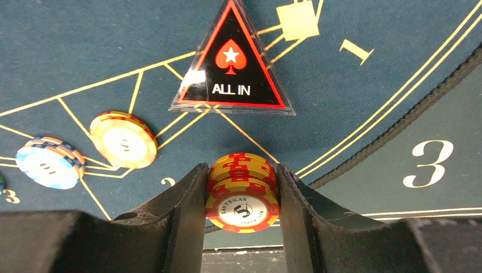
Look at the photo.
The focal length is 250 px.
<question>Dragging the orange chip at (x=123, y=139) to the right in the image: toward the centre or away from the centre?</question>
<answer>Toward the centre</answer>
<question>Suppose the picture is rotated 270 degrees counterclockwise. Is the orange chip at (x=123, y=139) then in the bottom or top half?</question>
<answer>Top</answer>
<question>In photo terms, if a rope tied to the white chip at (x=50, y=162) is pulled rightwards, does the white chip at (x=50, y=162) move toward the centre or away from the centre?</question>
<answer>Toward the centre</answer>
